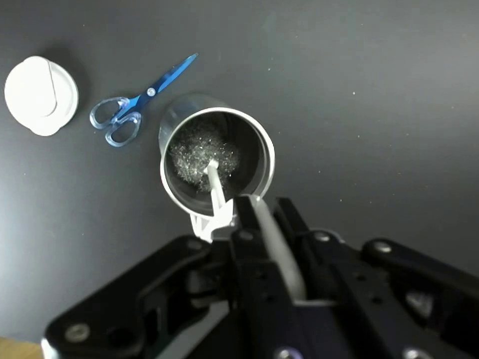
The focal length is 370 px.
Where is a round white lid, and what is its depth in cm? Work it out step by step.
Location: (42, 91)
Edges: (16, 119), (65, 70)
Size in pixels = √((65 - 16)² + (119 - 70)²) = 69 px
Actual size ≈ 8.7 cm
Distance = focal length × actual size / size in pixels = 370 × 8.7 / 69 = 46.7 cm
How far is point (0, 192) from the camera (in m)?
0.50
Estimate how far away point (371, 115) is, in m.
0.51
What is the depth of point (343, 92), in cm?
49.5
